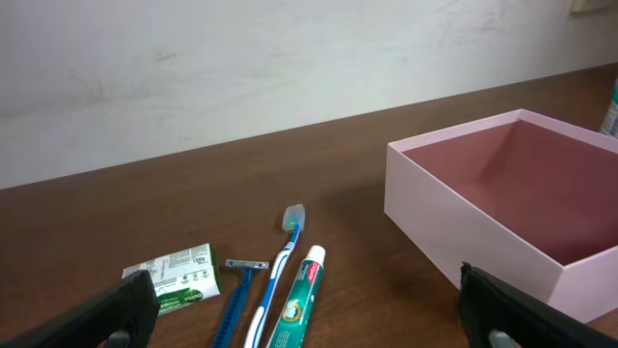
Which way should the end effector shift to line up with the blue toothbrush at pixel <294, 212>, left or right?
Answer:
It's left for the blue toothbrush at pixel <294, 212>.
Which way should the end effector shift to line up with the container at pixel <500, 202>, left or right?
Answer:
It's right for the container at pixel <500, 202>.
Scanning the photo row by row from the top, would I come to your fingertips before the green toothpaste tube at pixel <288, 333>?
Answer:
Yes.
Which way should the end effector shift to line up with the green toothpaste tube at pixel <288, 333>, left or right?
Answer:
It's left for the green toothpaste tube at pixel <288, 333>.
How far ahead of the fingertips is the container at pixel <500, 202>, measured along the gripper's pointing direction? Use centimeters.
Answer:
Close to 25.5 centimeters.
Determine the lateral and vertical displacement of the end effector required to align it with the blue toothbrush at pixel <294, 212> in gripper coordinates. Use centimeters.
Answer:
Aligning the claw with the blue toothbrush at pixel <294, 212> in the gripper's own frame takes 1.7 centimeters to the left and 13.5 centimeters down.
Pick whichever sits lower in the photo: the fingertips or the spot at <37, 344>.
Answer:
The spot at <37, 344> is lower in the photo.
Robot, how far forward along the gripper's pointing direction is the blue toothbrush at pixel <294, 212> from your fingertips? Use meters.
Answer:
0.250 meters.
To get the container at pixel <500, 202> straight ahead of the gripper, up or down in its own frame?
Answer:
To aim directly at the container at pixel <500, 202>, the end effector must shift, in its own frame, down.
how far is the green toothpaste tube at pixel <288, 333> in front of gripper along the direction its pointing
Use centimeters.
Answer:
Roughly 9.4 centimeters.
